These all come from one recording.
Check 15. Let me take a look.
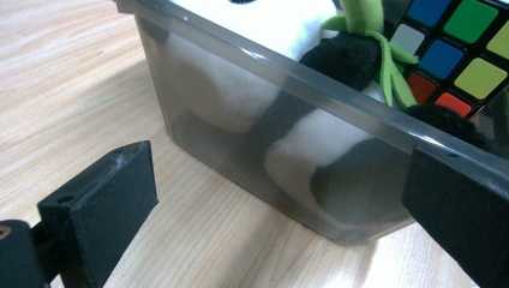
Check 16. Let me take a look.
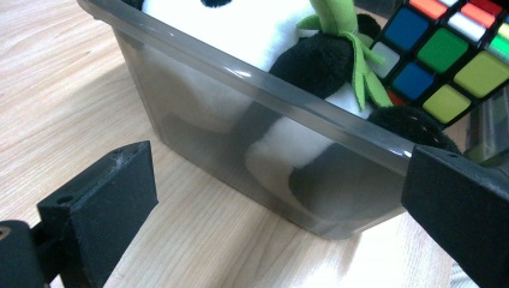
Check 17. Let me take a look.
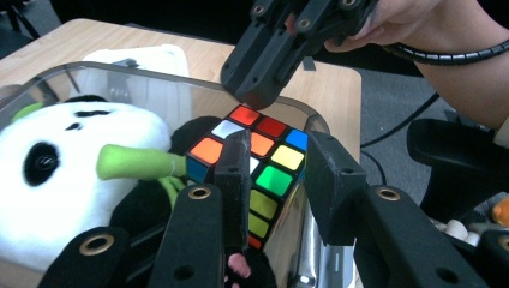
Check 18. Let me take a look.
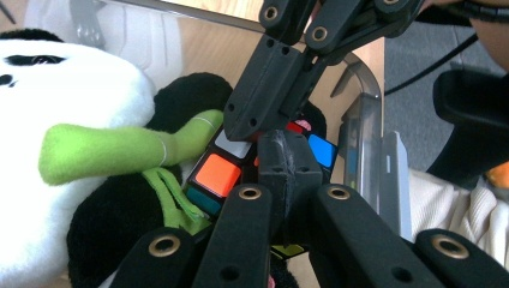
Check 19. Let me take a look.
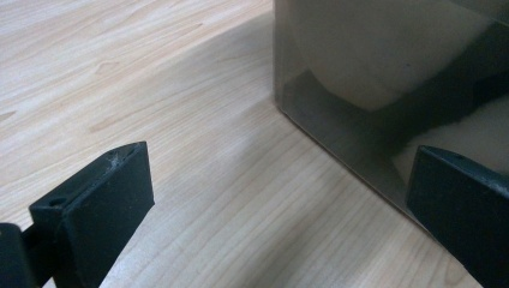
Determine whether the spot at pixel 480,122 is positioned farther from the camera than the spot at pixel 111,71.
no
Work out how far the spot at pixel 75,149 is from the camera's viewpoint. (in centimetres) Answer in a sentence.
The spot at pixel 75,149 appears at a camera distance of 17.9 cm.
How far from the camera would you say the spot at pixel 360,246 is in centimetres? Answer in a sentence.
The distance between the lens and the spot at pixel 360,246 is 15.1 cm.
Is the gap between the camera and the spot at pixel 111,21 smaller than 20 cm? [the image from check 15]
no
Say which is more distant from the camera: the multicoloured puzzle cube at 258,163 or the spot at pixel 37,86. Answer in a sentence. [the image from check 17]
Between the multicoloured puzzle cube at 258,163 and the spot at pixel 37,86, the greater distance from the camera belongs to the spot at pixel 37,86.
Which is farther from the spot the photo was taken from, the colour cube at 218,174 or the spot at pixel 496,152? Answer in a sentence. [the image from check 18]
Between the spot at pixel 496,152 and the colour cube at 218,174, the one that lies farther from the camera is the spot at pixel 496,152.
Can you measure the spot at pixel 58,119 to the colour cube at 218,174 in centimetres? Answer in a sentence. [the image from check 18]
Between the spot at pixel 58,119 and the colour cube at 218,174, the distance is 7.1 cm.
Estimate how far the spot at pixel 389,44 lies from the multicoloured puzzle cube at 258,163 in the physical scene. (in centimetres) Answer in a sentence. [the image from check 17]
The multicoloured puzzle cube at 258,163 and the spot at pixel 389,44 sit about 16.4 cm from each other.
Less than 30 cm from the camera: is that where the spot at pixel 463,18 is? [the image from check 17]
yes
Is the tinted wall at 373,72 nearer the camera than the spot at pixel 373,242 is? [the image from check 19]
yes
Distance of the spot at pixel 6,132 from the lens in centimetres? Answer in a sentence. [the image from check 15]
The depth of the spot at pixel 6,132 is 20.9 cm.
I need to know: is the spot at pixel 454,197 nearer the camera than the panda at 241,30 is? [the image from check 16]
yes
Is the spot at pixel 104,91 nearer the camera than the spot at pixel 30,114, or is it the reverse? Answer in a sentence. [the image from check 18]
Of the two, the spot at pixel 104,91 and the spot at pixel 30,114, the one nearest the camera is the spot at pixel 30,114.
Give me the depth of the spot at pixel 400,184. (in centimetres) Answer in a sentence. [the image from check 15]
The spot at pixel 400,184 lies at roughly 12.3 cm from the camera.
